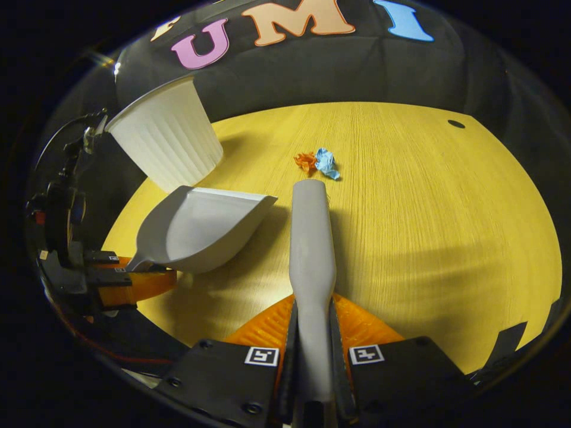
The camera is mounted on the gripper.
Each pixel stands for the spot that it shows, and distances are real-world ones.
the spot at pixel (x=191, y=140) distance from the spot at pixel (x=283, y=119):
26.7 centimetres
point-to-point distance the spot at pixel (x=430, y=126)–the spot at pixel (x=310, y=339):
50.4 centimetres
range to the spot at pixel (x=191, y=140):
31.2 centimetres
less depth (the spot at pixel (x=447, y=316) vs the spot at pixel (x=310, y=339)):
the spot at pixel (x=310, y=339)
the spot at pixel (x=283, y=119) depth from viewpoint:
47.5 centimetres
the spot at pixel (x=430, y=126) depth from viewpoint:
31.8 centimetres
